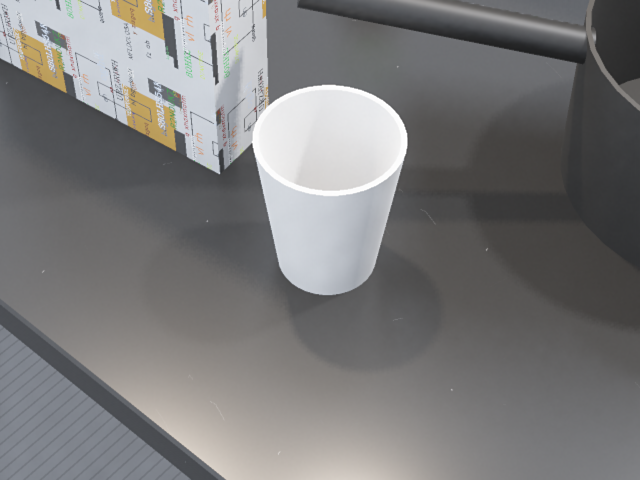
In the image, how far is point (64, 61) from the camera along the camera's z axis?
84.1 cm

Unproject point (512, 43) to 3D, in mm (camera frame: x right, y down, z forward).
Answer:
(111, -113, 736)

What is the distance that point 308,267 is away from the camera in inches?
28.96

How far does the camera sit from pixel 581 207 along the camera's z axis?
2.603 ft

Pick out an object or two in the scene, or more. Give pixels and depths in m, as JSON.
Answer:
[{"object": "cup", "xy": [328, 158], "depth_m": 0.758}]

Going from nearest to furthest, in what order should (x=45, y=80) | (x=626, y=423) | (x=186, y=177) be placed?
1. (x=626, y=423)
2. (x=186, y=177)
3. (x=45, y=80)

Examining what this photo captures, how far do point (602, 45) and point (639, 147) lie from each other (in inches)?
5.22

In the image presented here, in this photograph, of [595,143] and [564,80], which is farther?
[564,80]

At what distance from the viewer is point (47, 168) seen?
32.33 inches

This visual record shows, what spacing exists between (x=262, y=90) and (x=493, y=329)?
0.703ft

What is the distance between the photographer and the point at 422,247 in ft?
2.566

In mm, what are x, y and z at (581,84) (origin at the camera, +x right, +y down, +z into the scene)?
(154, -92, 755)

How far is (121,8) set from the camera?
765 millimetres

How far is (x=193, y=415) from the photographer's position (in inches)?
27.64

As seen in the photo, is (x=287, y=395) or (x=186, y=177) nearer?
(x=287, y=395)

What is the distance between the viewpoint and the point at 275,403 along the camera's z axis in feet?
2.322

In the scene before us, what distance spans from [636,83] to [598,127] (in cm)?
15.0

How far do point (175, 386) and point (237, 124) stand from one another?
18.3 cm
